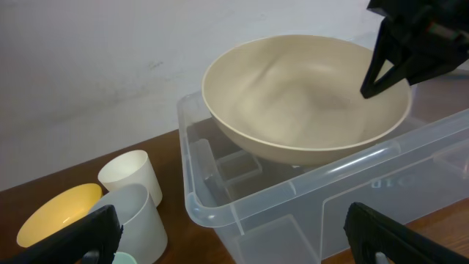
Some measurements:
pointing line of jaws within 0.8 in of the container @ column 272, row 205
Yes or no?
no

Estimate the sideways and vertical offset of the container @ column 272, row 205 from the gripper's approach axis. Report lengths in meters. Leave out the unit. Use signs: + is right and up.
(0.026, -0.041)

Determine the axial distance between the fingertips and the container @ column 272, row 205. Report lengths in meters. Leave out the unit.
0.050

